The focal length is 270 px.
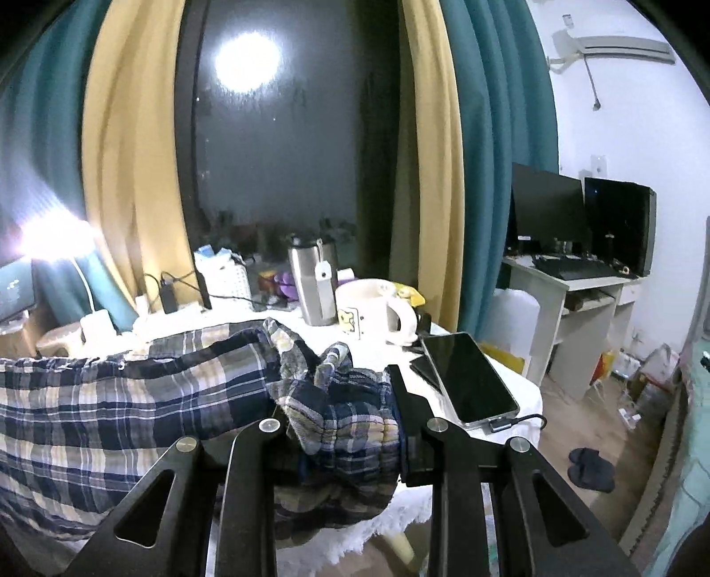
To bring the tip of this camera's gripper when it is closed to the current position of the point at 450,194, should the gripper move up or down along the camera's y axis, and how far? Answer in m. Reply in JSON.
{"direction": "up", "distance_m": 0.313}

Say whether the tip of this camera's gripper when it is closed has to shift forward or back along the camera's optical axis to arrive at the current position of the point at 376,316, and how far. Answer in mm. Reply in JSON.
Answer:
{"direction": "forward", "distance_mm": 274}

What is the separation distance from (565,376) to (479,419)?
1280mm

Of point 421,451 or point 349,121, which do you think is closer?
point 421,451

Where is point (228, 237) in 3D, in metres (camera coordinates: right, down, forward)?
(-0.321, -0.178, 0.646)

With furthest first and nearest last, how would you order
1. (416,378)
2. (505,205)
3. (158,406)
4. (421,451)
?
(505,205) > (416,378) > (158,406) > (421,451)

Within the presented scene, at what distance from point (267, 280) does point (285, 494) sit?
24.96 inches

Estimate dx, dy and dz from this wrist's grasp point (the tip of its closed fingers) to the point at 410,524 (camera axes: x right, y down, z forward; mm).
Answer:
(57, 181, 73)

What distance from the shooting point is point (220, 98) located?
0.501 meters

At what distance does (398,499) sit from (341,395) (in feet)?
0.593

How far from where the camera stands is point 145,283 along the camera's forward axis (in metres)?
0.556

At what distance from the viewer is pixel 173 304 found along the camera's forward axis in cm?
57.0

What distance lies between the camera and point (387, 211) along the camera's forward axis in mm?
794

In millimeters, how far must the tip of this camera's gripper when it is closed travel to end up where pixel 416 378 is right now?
230

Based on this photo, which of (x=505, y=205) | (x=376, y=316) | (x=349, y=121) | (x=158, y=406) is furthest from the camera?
(x=505, y=205)

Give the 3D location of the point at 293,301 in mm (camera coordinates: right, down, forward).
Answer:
(-131, -9, 605)

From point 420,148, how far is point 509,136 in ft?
1.229

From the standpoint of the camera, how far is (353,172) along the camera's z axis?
0.714m

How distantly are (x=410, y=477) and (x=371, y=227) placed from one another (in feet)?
2.583

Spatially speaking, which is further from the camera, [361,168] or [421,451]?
[361,168]

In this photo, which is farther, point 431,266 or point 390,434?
point 431,266

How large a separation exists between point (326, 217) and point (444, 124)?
0.407m

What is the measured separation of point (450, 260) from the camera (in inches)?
27.57

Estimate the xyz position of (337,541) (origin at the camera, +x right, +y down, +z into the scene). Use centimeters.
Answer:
(-1.3, 20.7, 17.4)

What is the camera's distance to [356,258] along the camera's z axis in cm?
80.4

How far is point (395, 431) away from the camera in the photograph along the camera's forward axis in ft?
0.243

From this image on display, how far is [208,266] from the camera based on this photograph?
1.723 feet
